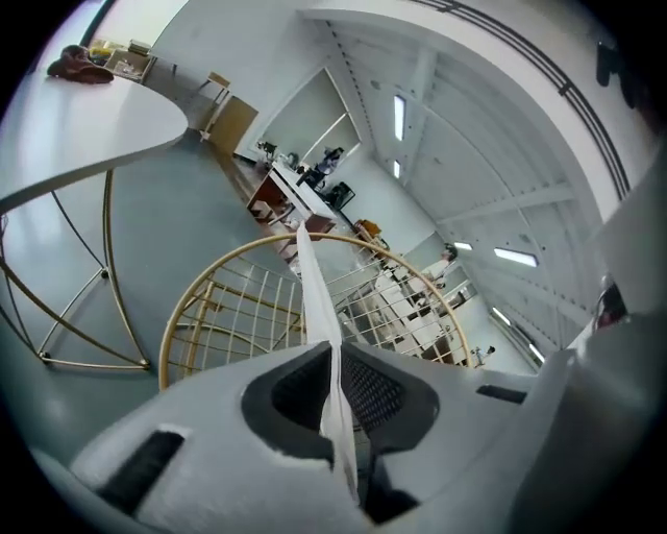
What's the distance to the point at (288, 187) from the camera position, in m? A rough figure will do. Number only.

1.09

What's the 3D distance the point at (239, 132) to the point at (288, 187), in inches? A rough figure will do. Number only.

90

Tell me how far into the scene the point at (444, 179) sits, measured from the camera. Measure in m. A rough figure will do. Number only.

2.82

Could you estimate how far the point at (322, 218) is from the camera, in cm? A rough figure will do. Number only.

123

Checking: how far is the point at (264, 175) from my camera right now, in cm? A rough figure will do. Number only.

280

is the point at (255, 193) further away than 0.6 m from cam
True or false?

True

